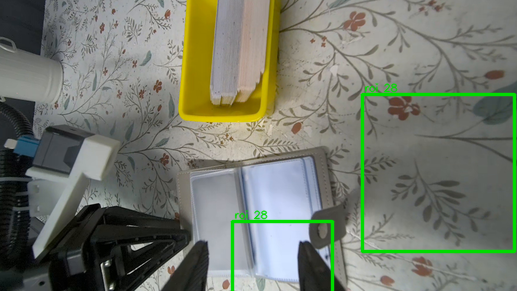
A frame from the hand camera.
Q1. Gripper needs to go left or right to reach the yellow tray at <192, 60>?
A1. left

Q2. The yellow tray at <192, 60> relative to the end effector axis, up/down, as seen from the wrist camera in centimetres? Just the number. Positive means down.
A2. -6.6

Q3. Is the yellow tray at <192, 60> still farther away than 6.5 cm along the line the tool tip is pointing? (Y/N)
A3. Y

